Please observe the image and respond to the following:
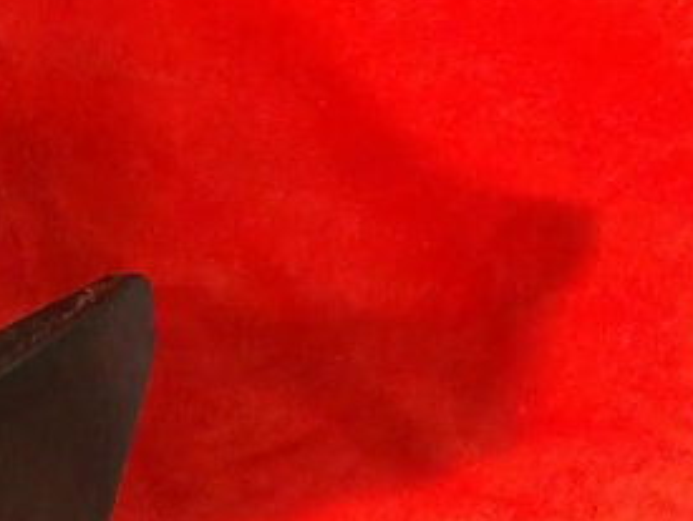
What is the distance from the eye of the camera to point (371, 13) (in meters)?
0.149

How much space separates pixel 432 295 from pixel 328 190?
0.095 feet

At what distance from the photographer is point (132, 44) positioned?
14.5 centimetres

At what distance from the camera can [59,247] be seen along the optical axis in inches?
6.23

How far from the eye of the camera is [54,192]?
0.154 meters

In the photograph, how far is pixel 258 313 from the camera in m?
0.171

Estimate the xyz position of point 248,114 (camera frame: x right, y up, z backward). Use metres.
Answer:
(-0.015, 0.023, -0.153)

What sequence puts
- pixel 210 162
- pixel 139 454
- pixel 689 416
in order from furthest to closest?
pixel 689 416 → pixel 139 454 → pixel 210 162

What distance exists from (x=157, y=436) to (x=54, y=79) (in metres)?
0.067

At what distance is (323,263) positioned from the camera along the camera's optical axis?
0.554 ft

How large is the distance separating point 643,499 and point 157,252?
4.71 inches

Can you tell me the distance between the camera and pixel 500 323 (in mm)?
182

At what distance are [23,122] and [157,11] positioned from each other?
1.00 inches

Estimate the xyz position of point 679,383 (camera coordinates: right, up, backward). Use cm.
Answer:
(6.8, -2.5, -19.8)

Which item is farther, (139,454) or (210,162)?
(139,454)

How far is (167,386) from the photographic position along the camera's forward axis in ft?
0.572

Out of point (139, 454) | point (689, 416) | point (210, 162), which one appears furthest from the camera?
point (689, 416)

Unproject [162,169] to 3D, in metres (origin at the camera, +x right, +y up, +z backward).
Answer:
(-0.028, 0.014, -0.155)

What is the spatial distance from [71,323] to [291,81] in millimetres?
49

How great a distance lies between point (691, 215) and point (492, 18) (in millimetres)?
57

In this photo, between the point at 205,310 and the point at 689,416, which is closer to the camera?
the point at 205,310

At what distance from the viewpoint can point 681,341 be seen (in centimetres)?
19.3
